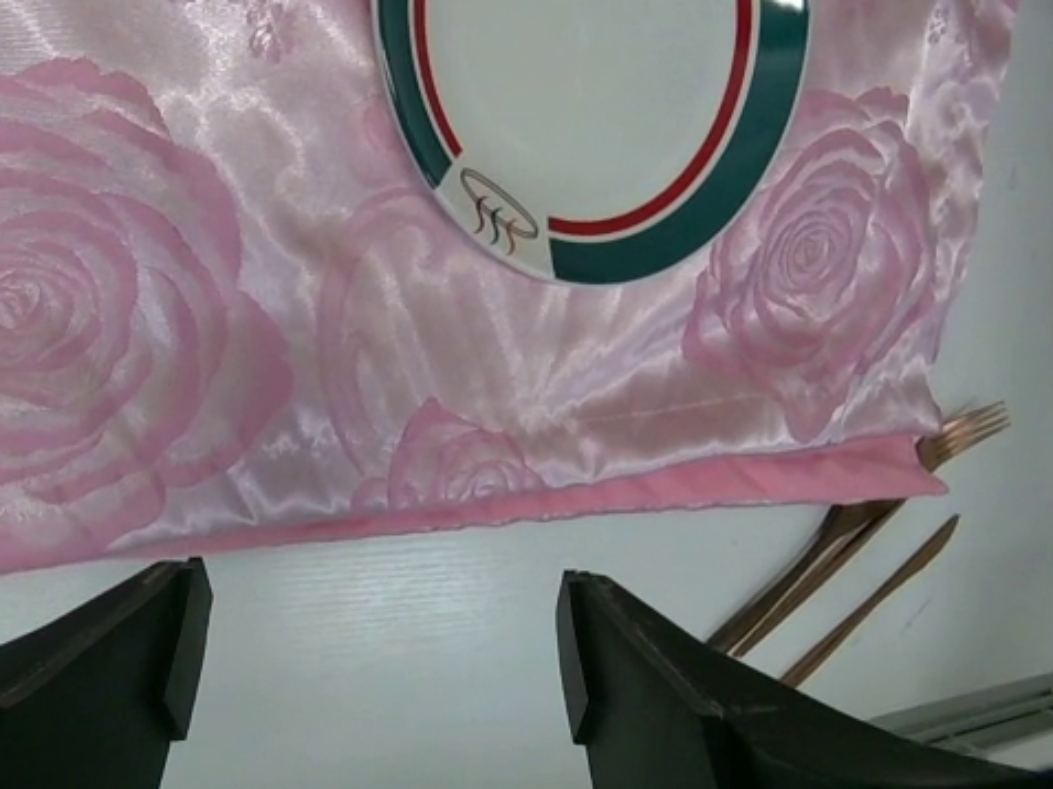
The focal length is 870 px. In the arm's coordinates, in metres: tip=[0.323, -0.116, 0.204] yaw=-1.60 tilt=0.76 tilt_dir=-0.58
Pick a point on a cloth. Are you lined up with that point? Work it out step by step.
Cloth: pixel (148, 287)
Going straight down, the gripper lands at: (172, 419)
Offset right in the image ≈ -0.005 m
Offset up in the image ≈ 0.046 m
Image right, in the arm's axes = (cos(yaw), sin(yaw)) = (cos(-1.60), sin(-1.60)) = (-0.029, -1.000)
Image up, in the arm's axes = (-sin(yaw), cos(yaw)) = (1.000, -0.029)
Move = offset right × image right + offset up × image up = -0.005 × (-0.029, -1.000) + 0.046 × (1.000, -0.029) = (0.046, 0.004) m
Target = tip + move = (0.323, -0.116) + (0.046, 0.004) = (0.369, -0.112) m
Distance to move = √(0.046² + 0.004²) = 0.046 m
Lined up (within 0.02 m)? 0.046 ≥ 0.02, so no
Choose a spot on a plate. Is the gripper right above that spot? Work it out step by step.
Plate: pixel (587, 109)
Going straight down, the gripper lands at: (172, 419)
Offset right in the image ≈ 0.170 m
Offset up in the image ≈ 0.115 m
Image right, in the arm's axes = (cos(yaw), sin(yaw)) = (cos(-1.60), sin(-1.60)) = (-0.029, -1.000)
Image up, in the arm's axes = (-sin(yaw), cos(yaw)) = (1.000, -0.029)
Move = offset right × image right + offset up × image up = 0.170 × (-0.029, -1.000) + 0.115 × (1.000, -0.029) = (0.110, -0.173) m
Target = tip + move = (0.323, -0.116) + (0.110, -0.173) = (0.433, -0.289) m
Distance to move = √(0.110² + (-0.173)²) = 0.205 m
Lined up (within 0.02 m)? 0.205 ≥ 0.02, so no
